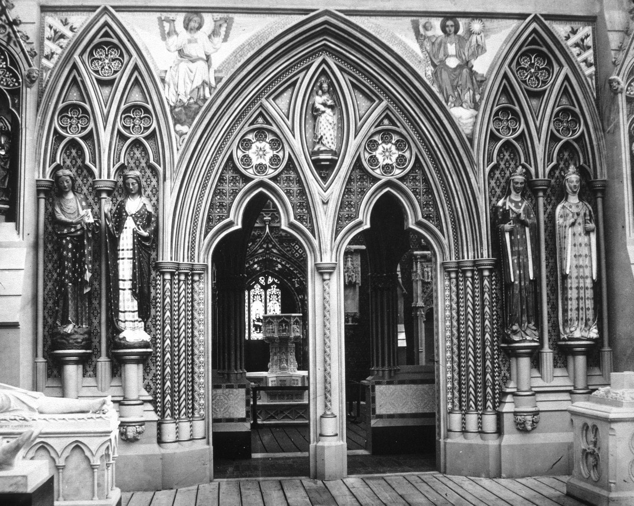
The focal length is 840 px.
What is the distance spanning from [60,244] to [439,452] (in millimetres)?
5154

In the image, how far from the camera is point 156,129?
10.0m

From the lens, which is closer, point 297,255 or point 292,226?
point 292,226

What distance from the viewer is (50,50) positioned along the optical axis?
9773 mm

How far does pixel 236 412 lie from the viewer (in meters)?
11.5

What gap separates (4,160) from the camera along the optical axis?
9.38 meters

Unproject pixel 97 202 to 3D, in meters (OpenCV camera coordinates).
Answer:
(-2.58, -0.59, 9.89)

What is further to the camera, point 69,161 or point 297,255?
point 297,255

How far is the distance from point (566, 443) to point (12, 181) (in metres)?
7.11

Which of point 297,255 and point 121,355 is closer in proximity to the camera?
point 121,355

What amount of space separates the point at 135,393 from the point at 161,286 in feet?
4.17

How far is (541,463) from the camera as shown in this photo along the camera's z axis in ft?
32.8

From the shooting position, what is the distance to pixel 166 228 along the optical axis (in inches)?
390

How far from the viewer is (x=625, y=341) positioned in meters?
10.1

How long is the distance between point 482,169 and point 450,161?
41 cm

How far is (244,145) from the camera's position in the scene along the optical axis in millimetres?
10352

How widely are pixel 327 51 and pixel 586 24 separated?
3.24 meters

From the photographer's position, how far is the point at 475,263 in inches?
404

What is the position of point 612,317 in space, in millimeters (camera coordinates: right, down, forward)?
(3595, 792, 10266)

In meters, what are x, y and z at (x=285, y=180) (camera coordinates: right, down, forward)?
(-0.39, -0.90, 10.40)

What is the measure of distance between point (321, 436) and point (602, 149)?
493 cm
